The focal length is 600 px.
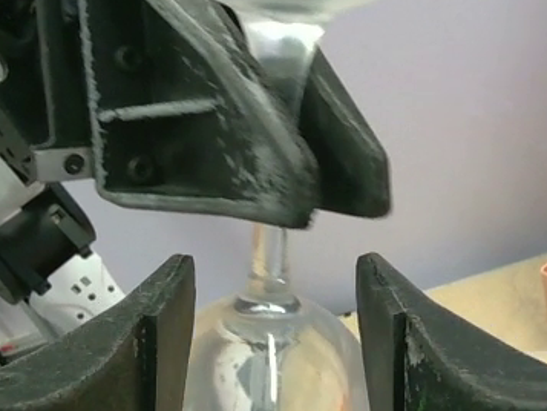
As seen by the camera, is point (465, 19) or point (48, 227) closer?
point (48, 227)

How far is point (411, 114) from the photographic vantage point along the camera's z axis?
71.2 centimetres

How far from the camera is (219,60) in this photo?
0.125 metres

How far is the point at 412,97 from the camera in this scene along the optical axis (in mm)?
702

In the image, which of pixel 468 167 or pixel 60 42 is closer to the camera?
pixel 60 42

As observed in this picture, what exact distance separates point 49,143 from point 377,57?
55.6 centimetres

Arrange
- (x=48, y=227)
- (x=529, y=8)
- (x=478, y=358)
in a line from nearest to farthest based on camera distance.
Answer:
(x=478, y=358)
(x=48, y=227)
(x=529, y=8)

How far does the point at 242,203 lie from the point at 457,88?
0.625 meters

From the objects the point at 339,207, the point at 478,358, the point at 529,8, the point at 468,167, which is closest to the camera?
the point at 478,358

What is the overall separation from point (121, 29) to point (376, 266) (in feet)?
0.301

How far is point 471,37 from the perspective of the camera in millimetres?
668

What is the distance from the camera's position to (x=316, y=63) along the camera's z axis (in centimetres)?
13.0

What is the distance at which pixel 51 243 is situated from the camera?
50.4 cm

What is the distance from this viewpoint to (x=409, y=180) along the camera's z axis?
0.756 m

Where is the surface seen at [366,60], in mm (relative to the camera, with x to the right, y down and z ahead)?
(106, -164, 680)

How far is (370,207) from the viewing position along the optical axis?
116 millimetres

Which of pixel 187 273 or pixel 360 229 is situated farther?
pixel 360 229

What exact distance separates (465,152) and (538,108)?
0.099 meters

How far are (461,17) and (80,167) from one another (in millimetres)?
583

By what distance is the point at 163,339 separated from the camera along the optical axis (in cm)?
10.9

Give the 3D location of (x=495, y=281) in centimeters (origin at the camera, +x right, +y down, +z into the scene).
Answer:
(28.1, 9.6, 75.8)

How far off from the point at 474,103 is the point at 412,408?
67.3 centimetres

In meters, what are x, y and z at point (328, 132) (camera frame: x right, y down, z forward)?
(0.011, -0.015, 0.121)
